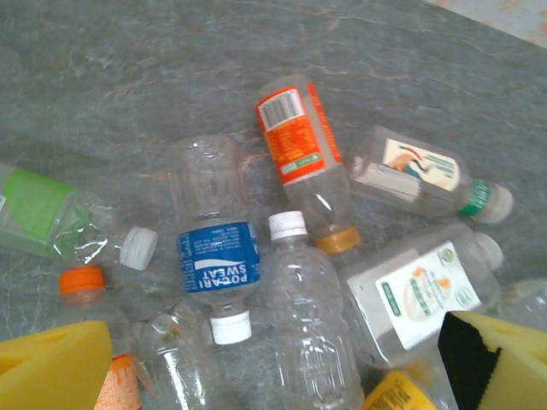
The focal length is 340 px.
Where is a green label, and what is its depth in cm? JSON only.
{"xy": [475, 205], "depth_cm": 32.2}
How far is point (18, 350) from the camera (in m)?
0.074
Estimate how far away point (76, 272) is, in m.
0.253
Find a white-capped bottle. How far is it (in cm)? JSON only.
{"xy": [397, 170], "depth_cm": 29.5}
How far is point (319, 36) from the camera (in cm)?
37.5
